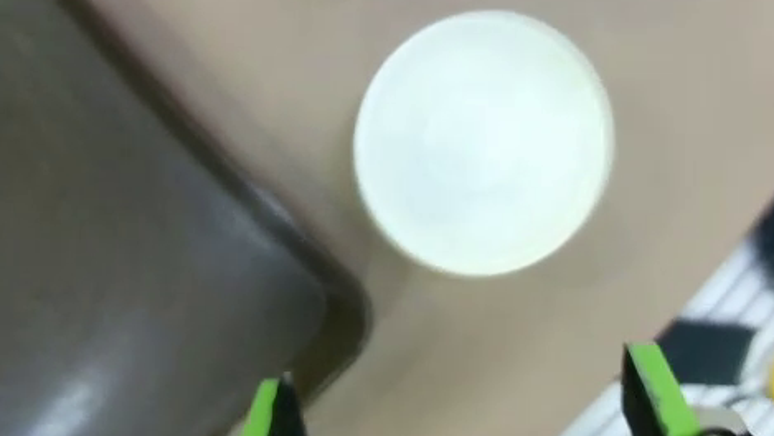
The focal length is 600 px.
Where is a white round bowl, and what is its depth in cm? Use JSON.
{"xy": [486, 132], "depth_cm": 25.7}
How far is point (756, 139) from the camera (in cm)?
32.3
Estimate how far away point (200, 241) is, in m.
0.28
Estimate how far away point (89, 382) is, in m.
0.27
